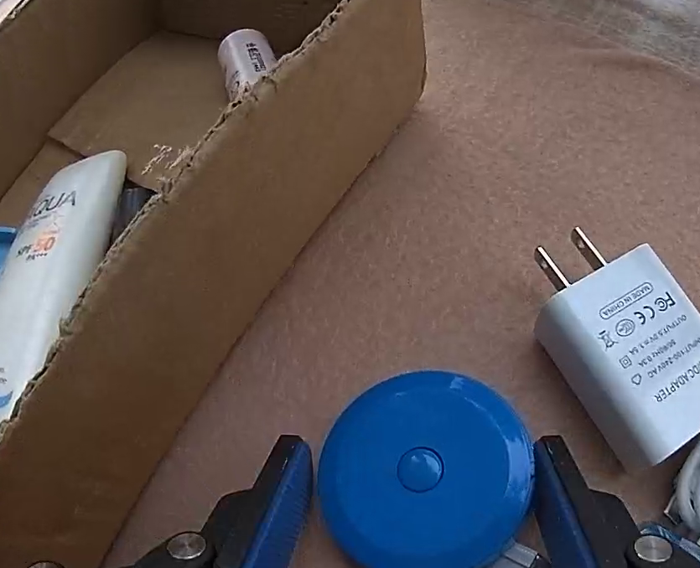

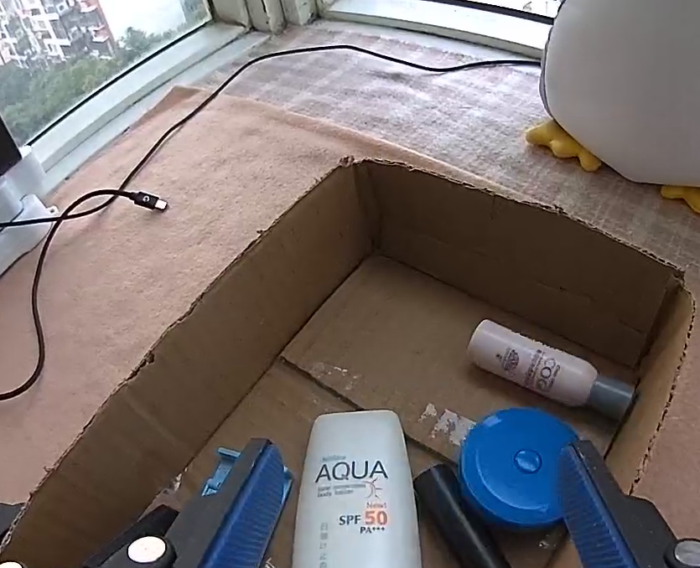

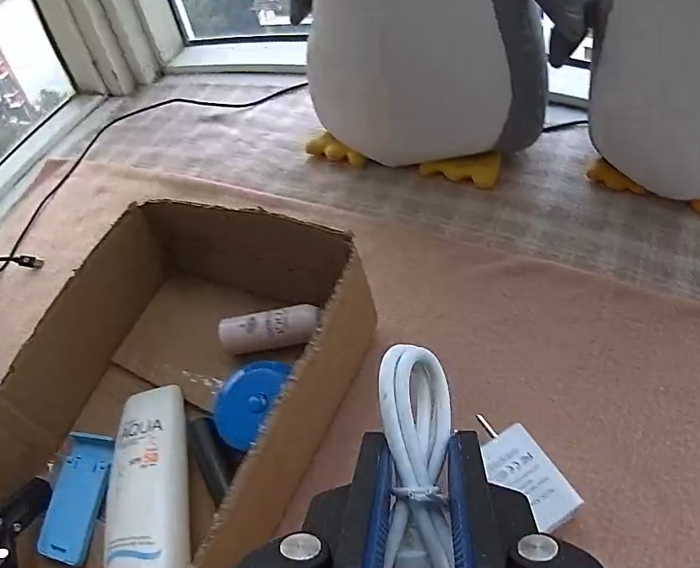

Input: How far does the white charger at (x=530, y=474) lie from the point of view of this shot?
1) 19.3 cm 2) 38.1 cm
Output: 1
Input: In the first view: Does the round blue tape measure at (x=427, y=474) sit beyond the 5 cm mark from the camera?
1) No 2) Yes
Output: 2
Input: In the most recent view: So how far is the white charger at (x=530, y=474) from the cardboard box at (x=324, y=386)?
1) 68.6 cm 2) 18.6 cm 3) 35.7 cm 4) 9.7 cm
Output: 4
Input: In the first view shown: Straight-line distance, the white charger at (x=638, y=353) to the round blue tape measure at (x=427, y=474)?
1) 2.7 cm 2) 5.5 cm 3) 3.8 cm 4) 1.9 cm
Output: 2
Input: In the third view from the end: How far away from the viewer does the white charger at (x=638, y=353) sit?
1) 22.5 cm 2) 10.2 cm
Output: 2
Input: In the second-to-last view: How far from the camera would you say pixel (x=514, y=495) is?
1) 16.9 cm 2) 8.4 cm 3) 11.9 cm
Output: 1
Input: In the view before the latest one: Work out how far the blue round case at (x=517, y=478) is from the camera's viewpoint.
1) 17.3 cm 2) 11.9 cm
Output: 1
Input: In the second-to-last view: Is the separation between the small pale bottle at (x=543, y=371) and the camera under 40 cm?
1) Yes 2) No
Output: 1
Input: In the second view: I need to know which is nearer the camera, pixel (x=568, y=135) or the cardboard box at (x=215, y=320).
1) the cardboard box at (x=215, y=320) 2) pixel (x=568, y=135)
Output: 1
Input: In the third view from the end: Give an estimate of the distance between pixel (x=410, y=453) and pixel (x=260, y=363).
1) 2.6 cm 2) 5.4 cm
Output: 2
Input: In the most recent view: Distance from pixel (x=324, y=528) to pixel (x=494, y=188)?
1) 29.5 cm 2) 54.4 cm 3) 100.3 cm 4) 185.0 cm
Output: 1
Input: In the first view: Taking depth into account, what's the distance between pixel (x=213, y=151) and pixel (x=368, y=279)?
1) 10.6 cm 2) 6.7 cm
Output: 2
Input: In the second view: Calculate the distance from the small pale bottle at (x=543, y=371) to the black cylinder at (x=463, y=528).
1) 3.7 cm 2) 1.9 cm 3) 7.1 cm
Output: 3
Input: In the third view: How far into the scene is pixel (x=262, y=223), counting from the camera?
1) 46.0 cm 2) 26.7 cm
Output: 2
